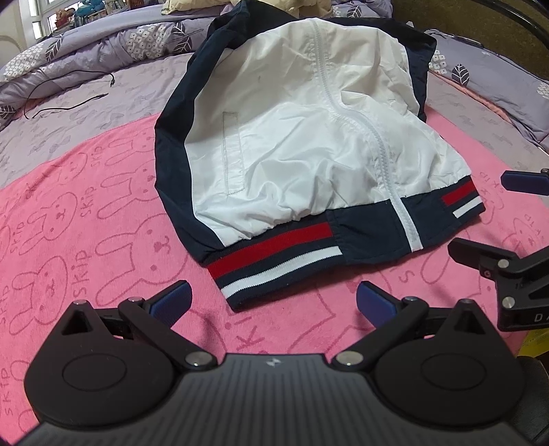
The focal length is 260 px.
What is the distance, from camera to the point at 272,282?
17.5 cm

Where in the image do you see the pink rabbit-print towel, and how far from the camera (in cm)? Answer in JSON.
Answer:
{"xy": [86, 223], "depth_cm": 22.5}

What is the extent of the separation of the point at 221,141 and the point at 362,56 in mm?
247

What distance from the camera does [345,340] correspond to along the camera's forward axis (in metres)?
0.16

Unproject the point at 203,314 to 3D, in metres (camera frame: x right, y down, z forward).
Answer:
(-0.053, 0.065, 0.171)

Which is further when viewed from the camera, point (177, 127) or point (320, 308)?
point (177, 127)

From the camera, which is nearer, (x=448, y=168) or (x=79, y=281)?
(x=79, y=281)

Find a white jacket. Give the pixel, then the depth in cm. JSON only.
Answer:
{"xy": [292, 137], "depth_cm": 24.2}

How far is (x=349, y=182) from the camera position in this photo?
0.20 metres

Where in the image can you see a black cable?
(70, 108)

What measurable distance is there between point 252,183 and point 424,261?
0.546ft

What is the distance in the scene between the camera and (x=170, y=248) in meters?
0.21

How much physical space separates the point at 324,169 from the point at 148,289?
0.555 ft

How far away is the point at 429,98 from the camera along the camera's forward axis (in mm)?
485

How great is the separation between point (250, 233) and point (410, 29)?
1.498 feet

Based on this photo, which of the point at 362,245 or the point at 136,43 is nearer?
the point at 362,245

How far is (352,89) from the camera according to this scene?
314mm

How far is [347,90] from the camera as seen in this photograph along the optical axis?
31.2 cm

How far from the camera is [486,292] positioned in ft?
0.56

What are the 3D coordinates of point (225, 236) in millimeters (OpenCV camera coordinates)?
(-38, 9, 186)
